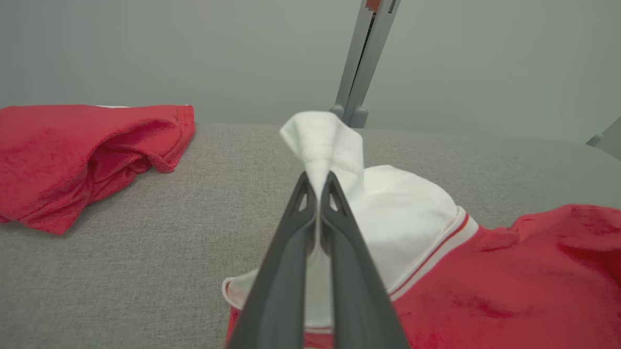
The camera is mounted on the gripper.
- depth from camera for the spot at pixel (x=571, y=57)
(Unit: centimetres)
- Close to 62.8 cm.
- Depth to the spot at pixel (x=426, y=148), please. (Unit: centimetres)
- Depth: 37.0 cm.
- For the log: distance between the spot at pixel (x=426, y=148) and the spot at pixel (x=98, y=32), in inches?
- About 24.8 in, straight-line.
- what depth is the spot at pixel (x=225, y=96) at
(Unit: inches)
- Looks like 23.5 in.
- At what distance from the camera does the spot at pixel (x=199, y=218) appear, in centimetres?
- The spot at pixel (x=199, y=218) sits about 22.4 cm away.
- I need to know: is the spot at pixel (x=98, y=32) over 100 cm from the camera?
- no
